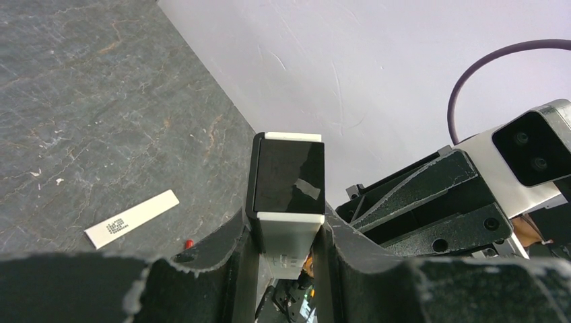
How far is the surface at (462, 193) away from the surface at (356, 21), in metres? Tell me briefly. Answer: About 0.616 metres.
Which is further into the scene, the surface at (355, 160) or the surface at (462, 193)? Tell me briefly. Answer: Farther: the surface at (355, 160)
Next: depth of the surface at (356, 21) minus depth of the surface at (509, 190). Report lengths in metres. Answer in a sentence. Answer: The surface at (356, 21) is 0.501 metres farther back.
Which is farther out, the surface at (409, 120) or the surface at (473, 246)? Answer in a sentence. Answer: It's the surface at (409, 120).
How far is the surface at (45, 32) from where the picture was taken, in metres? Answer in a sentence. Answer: The depth is 0.461 metres.
